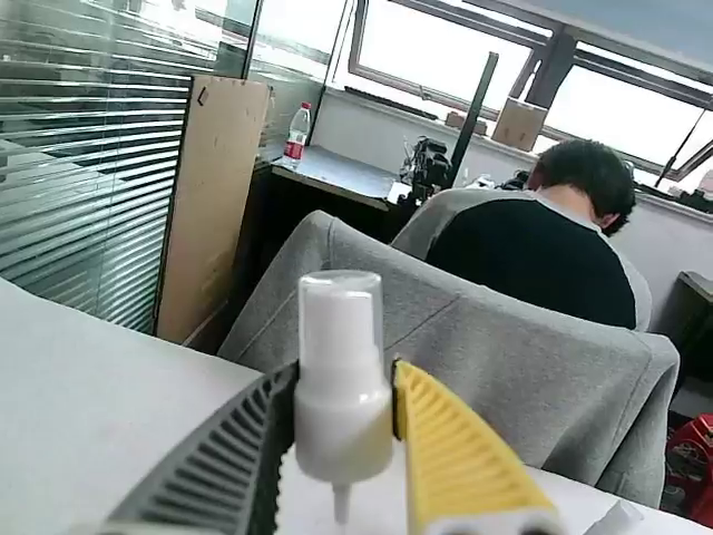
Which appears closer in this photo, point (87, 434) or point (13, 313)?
point (87, 434)

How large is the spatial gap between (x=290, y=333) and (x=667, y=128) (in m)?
1.99

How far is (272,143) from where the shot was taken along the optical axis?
1396 mm

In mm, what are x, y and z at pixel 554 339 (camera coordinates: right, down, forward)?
(208, 76, 534)

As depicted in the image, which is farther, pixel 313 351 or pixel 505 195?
pixel 505 195

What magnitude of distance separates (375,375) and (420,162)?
41.46 inches

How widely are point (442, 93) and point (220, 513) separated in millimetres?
1997

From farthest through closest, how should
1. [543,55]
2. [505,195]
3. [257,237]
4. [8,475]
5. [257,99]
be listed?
[543,55]
[257,237]
[257,99]
[505,195]
[8,475]

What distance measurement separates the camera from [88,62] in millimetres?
670

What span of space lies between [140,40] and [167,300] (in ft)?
1.60

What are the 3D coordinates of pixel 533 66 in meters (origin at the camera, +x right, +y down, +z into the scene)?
(0.647, -0.744, 1.866)

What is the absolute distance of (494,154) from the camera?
1895mm

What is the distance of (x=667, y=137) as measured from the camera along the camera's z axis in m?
1.98

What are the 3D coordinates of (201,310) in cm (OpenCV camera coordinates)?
(-37.3, 10.1, 119.8)

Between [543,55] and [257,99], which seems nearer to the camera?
[257,99]

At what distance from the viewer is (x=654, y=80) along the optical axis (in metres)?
1.89

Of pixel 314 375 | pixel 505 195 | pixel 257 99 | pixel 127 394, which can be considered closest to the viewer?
pixel 314 375

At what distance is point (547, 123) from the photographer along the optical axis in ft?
6.58

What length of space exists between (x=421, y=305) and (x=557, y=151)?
532 mm

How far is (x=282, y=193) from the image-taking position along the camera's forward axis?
1.50 metres

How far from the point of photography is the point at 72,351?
52.4 centimetres

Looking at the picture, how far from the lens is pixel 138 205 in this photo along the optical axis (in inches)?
34.24

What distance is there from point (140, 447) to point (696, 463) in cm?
167.0
